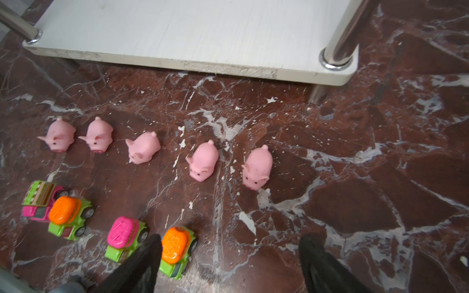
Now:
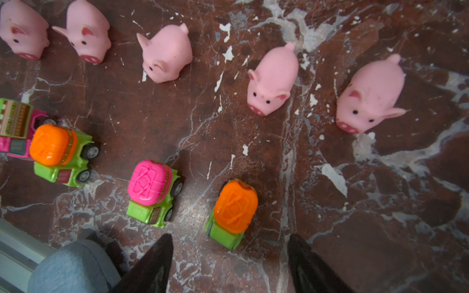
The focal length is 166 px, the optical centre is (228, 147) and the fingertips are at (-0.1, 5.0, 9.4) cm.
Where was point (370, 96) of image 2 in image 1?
[251, 169]
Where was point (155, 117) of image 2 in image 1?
[135, 186]
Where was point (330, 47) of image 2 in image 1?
[241, 137]
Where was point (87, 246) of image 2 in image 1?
[73, 286]
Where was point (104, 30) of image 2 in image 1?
[109, 133]
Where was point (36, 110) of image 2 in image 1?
[57, 186]
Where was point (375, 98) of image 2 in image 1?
[254, 170]
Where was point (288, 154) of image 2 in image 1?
[217, 206]
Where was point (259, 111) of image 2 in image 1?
[196, 180]
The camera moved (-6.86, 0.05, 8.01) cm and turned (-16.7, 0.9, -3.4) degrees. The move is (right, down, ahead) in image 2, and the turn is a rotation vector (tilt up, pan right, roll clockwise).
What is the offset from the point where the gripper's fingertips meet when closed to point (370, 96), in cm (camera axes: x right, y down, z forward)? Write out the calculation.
Same point in image 1: (251, 169)
Lens distortion: small
With the camera's turn undone = (251, 169) rotated by (16.7, -0.9, 3.4) degrees = (248, 122)
Disparity in x = 248 − 370 = -122 px
Pixels from centre = 248 − 228 = 20 px
Depth = (focal length × move right − pixels from centre × move ahead) / disparity = (166 × (-6.86) − 20 × 8.01) / (-122) = (-1138.76 − 160.2) / (-122) = -1298.96 / (-122) = 10.6 cm
Right of the camera ≈ 9.1 cm
Down from the camera ≈ -3.1 cm
From the fingertips = (right, down, depth) − fingertips = (9.1, -3.1, 10.6) − (-0.1, 5.0, 9.4) = (9.2, -8.1, 1.2) cm
Is that point where the fingertips would close? no
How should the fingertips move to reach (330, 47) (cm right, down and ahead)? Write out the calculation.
Same point in image 1: (241, 137)
Lens distortion: small
With the camera's turn undone = (241, 137) rotated by (16.7, -0.9, 3.4) degrees = (241, 87)
Disparity in x = 241 − 330 = -89 px
Pixels from centre = 241 − 228 = 13 px
Depth = (focal length × move right − pixels from centre × move ahead) / disparity = (166 × (-6.86) − 13 × 8.01) / (-89) = (-1138.76 − 104.13) / (-89) = -1242.89 / (-89) = 14.0 cm
Right of the camera ≈ 8.7 cm
Down from the camera ≈ -8.0 cm
From the fingertips = (right, down, depth) − fingertips = (8.7, -8.0, 14.0) − (-0.1, 5.0, 9.4) = (8.8, -13.0, 4.6) cm
Is that point where the fingertips would close? no
